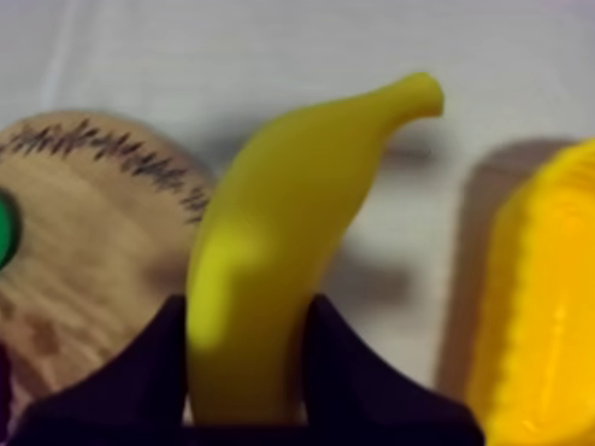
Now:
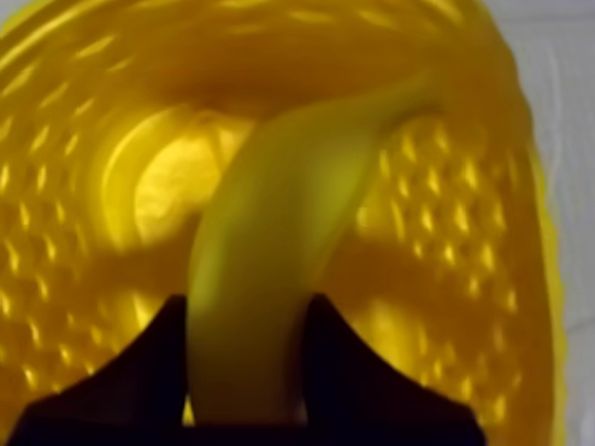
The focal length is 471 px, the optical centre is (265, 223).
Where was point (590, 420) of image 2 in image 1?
out of view
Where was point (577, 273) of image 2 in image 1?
out of view
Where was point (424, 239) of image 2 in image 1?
out of view
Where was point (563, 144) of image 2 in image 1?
out of view
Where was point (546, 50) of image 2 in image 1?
out of view
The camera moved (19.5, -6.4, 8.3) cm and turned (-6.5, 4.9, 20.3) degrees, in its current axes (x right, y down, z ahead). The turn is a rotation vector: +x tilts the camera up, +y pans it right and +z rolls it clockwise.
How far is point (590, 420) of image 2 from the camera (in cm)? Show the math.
Same point in image 1: out of view, so can't triangulate
Estimated depth ≈ 22.5 cm
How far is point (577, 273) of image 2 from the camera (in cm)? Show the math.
Same point in image 1: out of view, so can't triangulate
Estimated depth ≈ 21.9 cm
